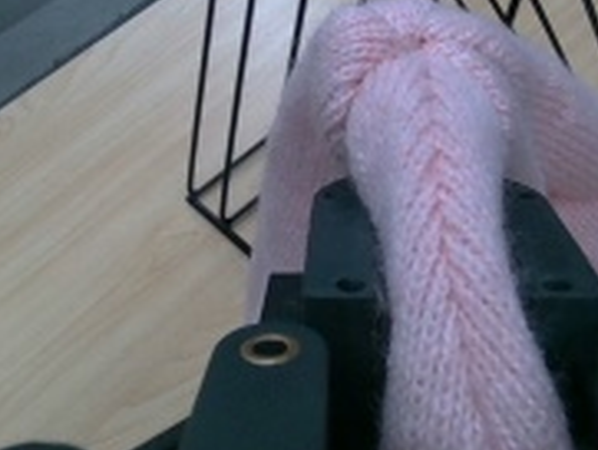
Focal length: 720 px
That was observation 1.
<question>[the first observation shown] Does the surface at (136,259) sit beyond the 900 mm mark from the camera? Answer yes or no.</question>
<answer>no</answer>
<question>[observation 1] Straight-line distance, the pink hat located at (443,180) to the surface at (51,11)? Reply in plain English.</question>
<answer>Approximately 1669 mm.</answer>
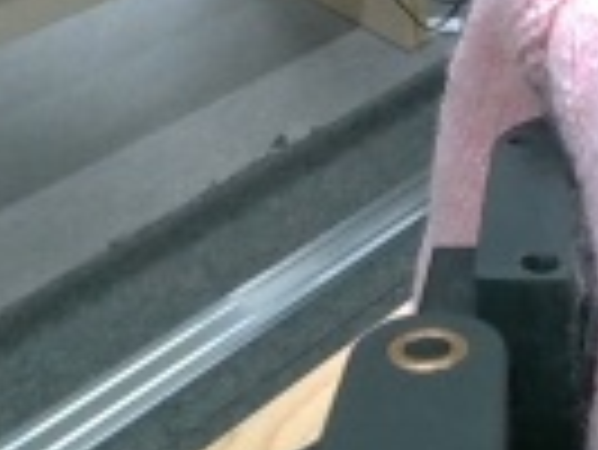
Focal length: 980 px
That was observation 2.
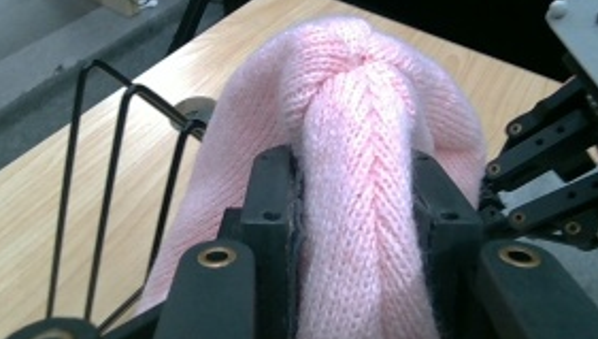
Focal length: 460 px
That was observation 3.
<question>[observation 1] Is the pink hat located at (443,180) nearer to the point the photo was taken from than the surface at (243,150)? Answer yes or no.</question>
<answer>yes</answer>
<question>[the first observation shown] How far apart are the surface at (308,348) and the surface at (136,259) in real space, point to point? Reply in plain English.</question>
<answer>Straight line: 329 mm.</answer>
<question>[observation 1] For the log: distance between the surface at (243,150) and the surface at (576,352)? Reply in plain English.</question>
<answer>About 354 mm.</answer>
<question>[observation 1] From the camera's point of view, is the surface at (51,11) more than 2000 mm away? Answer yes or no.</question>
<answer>no</answer>
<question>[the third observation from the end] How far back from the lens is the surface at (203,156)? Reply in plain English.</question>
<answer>Roughly 425 mm from the viewpoint.</answer>
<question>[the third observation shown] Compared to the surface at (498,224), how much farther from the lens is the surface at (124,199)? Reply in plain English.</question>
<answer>Depth difference is 143 mm.</answer>
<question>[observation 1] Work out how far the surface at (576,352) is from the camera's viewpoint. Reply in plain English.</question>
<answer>Maybe 79 mm.</answer>
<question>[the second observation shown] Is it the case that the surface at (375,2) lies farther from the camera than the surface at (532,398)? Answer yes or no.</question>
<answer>yes</answer>
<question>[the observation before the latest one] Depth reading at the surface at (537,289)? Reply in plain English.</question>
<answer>It's about 77 mm away.</answer>
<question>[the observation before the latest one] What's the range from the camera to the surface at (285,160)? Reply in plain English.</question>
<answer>1611 mm from the camera.</answer>
